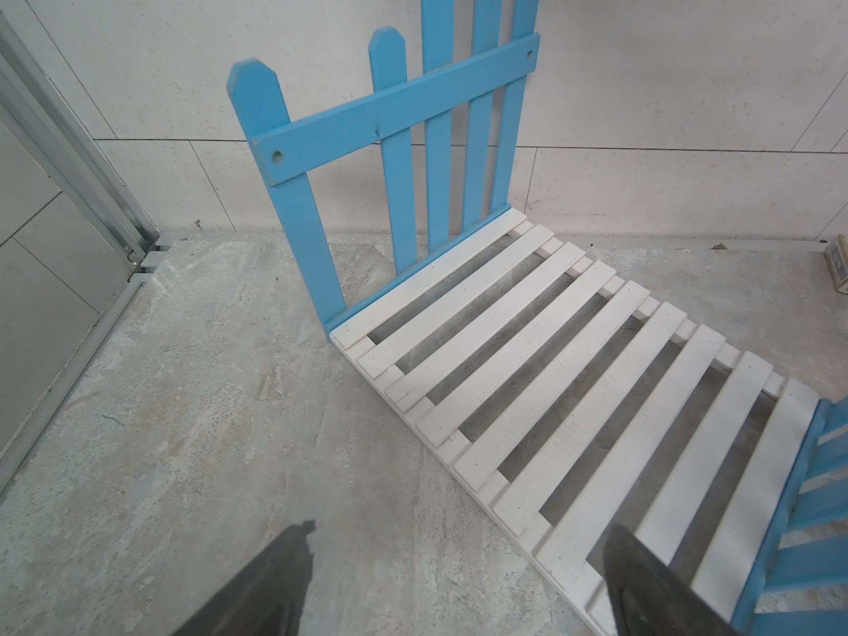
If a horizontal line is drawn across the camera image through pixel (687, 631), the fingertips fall above it.
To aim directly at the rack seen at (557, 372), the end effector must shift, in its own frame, down.
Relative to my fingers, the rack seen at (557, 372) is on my right.
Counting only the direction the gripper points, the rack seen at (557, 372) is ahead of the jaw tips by 15.0 centimeters.
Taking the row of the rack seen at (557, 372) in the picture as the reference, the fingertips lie below it.
